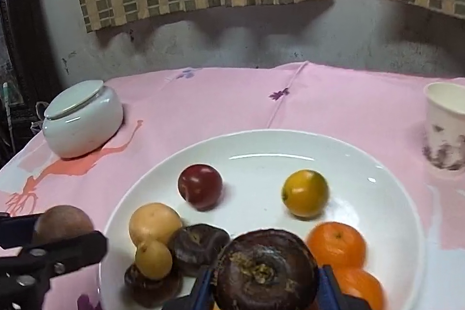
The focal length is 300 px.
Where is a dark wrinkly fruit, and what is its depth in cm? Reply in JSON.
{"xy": [265, 279], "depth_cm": 10.5}
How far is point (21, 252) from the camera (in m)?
0.094
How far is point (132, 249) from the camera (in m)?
0.236
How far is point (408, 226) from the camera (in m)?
0.210
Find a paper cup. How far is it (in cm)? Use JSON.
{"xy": [458, 110], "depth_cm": 21.9}
